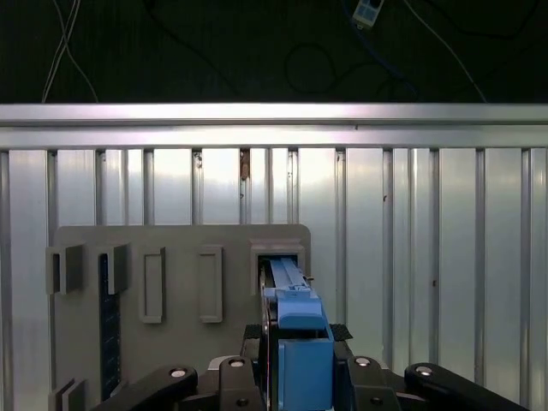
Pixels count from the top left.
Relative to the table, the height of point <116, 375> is 1.6cm.
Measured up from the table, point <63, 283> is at 3.1cm.
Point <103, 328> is 3.3cm above the table.
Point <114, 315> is 1.8cm above the table.
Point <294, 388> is 16.2cm above the table.
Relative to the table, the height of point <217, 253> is 1.8cm.
